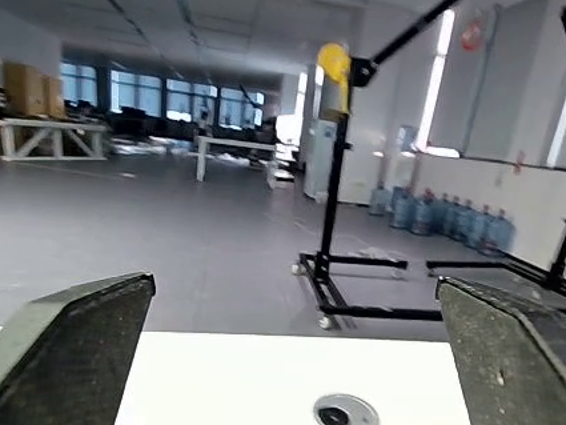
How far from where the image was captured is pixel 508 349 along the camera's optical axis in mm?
65

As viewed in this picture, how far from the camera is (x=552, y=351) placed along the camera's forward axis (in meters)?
0.056

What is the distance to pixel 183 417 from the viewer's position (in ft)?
0.999

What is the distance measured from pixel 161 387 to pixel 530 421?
1.094 ft

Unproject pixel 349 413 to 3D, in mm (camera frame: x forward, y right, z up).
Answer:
(325, 56, -171)

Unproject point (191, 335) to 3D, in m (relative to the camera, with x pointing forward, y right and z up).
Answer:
(0.423, -0.097, -0.131)

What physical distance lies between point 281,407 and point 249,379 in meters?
0.046

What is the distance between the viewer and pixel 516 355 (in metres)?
0.063

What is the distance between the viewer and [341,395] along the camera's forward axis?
34.9 centimetres

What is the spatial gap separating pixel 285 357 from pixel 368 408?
9.9cm

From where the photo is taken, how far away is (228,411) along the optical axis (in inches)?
12.44

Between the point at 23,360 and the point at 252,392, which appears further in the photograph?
the point at 252,392

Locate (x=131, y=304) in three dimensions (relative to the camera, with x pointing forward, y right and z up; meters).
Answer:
(0.086, -0.032, -0.020)

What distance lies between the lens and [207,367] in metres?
0.370

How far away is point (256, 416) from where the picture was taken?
12.27 inches

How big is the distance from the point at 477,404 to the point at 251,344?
14.35 inches

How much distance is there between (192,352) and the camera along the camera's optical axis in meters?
0.392
